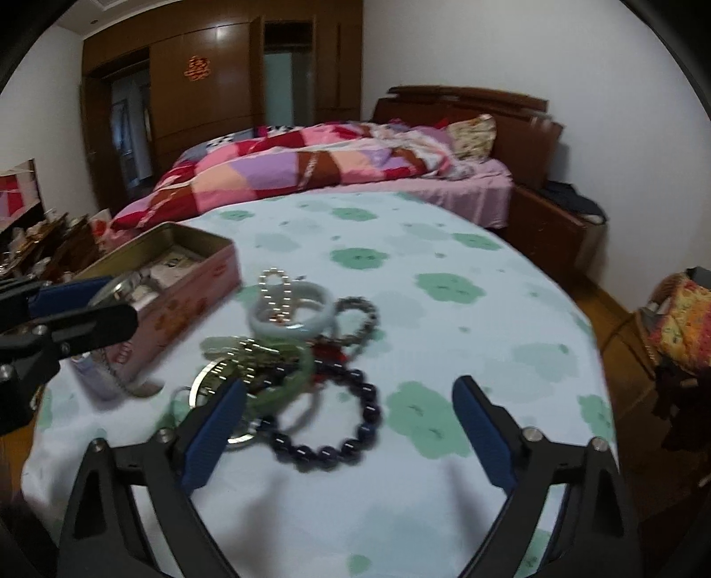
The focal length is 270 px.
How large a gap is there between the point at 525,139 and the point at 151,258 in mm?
1859

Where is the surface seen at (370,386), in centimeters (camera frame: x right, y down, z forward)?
(1.6, 5.5, 17.7)

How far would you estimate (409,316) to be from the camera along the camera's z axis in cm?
23.9

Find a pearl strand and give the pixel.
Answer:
(273, 289)

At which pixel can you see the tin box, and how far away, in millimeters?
(177, 284), 202 millimeters

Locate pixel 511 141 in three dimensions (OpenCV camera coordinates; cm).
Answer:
(103.6, -101.9, 125.1)

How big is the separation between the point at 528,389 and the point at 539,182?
5.369 feet

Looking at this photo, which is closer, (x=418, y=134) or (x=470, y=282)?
(x=470, y=282)

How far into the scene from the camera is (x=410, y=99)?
202.3 cm

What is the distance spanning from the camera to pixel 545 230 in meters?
1.153

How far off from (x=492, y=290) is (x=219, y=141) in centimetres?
216.9

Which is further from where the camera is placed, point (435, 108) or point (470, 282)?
point (435, 108)

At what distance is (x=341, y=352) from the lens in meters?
0.199

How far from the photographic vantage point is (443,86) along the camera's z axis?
1.676 m

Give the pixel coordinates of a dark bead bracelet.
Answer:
(337, 436)

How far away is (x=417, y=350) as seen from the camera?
0.209 meters

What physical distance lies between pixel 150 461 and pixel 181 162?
1969mm

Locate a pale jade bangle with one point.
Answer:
(291, 313)

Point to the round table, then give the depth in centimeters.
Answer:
[489, 311], 23.7 centimeters

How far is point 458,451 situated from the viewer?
0.139 meters

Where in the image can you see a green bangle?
[288, 384]

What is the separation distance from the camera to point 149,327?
0.602 feet
